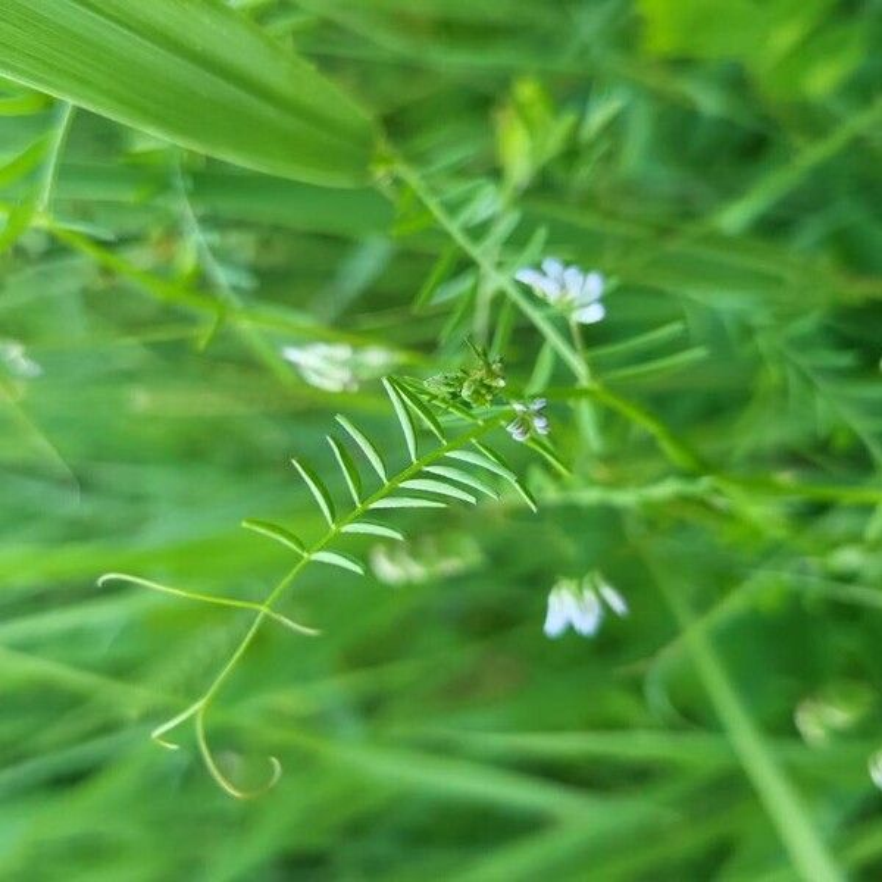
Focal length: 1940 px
[INFO] the spot at pixel (x=838, y=747) camera distance: 41 centimeters
[INFO] range to the flower cluster at (x=568, y=288): 28 centimeters
[INFO] the spot at pixel (x=49, y=565) distance from viewpoint: 35 centimeters
[INFO] the green leaflet at (x=403, y=418) distance from lens: 25 centimeters
[INFO] camera-to-curled tendril at (x=210, y=600) distance: 26 centimeters
[INFO] camera depth of the spot at pixel (x=246, y=68): 28 centimeters
